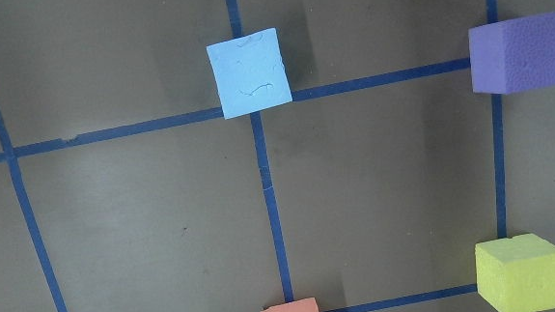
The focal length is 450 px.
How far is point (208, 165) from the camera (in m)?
0.451
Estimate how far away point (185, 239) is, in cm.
47.1
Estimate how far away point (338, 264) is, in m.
0.485
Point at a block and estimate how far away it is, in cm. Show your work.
Position in the image: (524, 53)
Endpoints: (518, 19), (531, 89)
Size in the image = sqrt((531 - 518)^2 + (89 - 19)^2) = 71 px
Real size ≈ 5.8 cm
Depth = focal length * real size / size in the image = 450 * 5.8 / 71 = 36.8 cm
